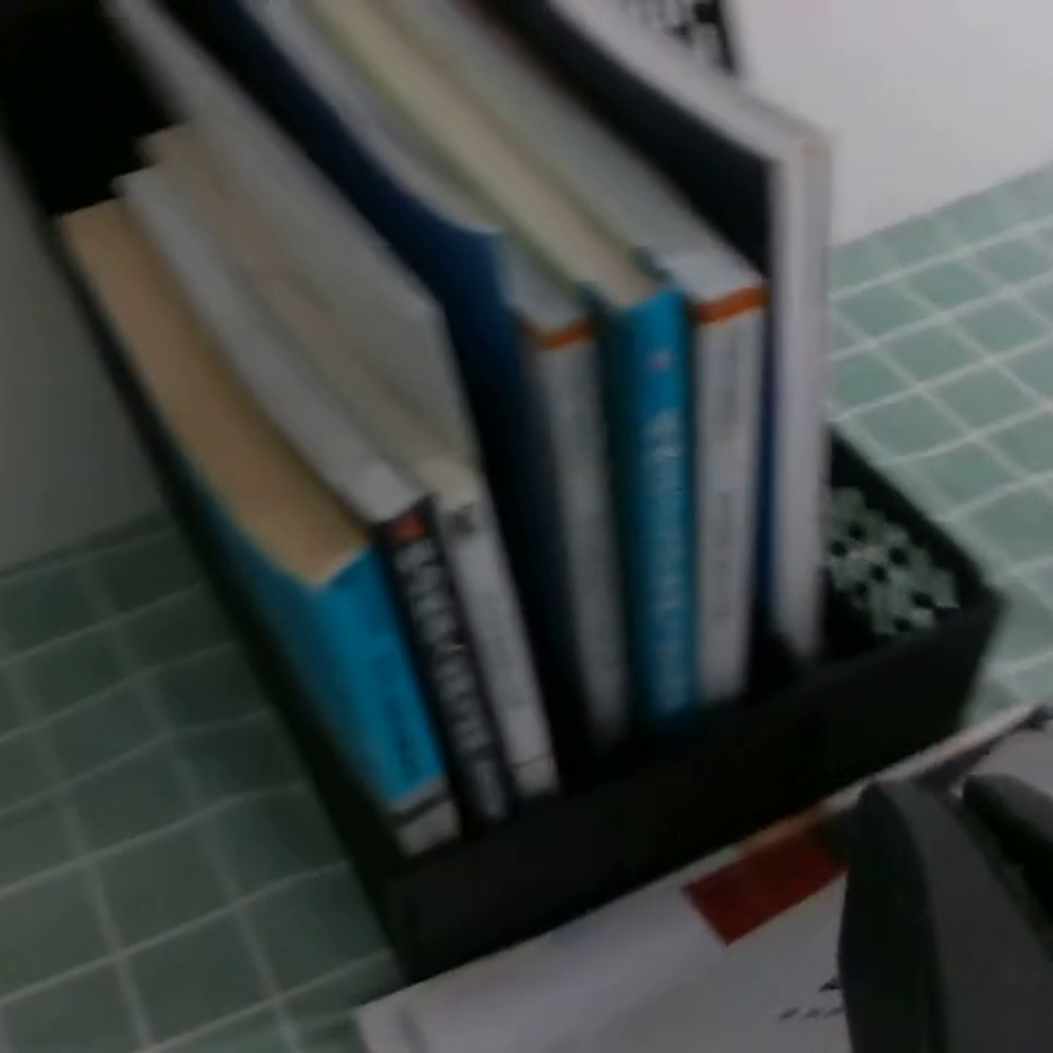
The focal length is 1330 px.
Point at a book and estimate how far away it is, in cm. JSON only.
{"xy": [306, 560], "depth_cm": 33.5}
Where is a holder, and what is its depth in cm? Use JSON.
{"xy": [911, 608], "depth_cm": 56.3}
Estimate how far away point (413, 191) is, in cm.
34.2
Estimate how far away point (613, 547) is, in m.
0.433
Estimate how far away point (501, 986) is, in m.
0.498
